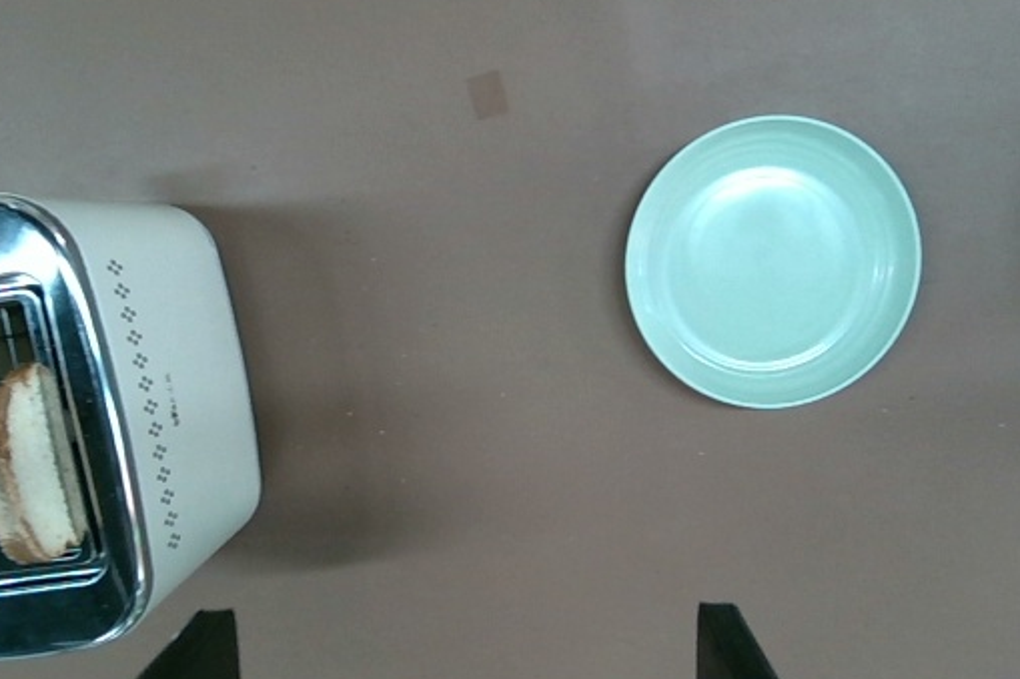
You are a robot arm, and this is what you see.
Q1. If a short strip of tape had to go all the way around its width, which is it more likely to reach around, the bread slice seen at (27, 477) or the pale green plate seen at (776, 237)?
A1. the bread slice

Q2. If a gradient fades the image to black at its top edge, which of the toaster seen at (107, 293) or the bread slice seen at (27, 477) would be dimmed more?
A2. the toaster

Q3. If the gripper ignored the item closer to the image's bottom edge, which of the bread slice seen at (27, 477) or the toaster seen at (107, 293) would it pick?
A3. the toaster

